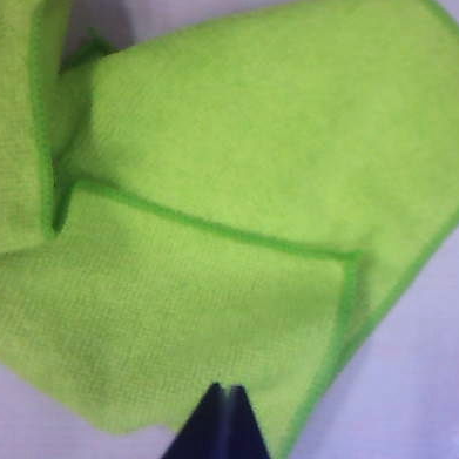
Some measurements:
| the rag at 209,237 horizontal offset from tool tip | Left by 0.8 in |
| tool tip to the rag at 209,237 along axis | 4.2 in |
